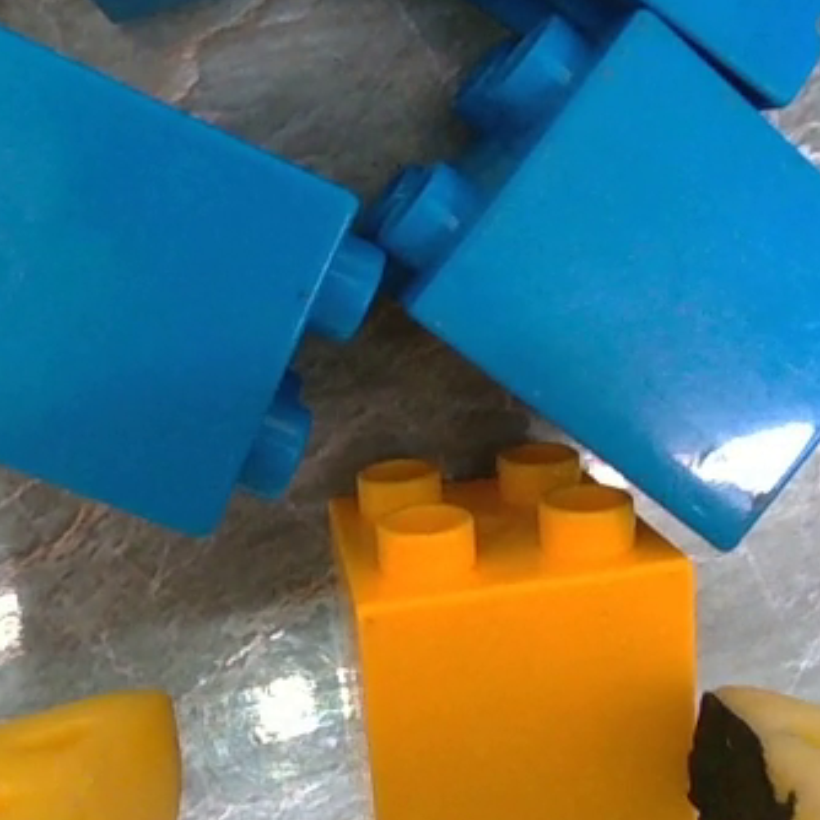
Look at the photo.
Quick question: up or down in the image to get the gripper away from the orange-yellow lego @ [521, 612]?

down

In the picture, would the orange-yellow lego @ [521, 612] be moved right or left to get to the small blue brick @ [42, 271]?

left

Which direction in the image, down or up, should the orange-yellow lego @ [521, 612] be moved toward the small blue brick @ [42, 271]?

up

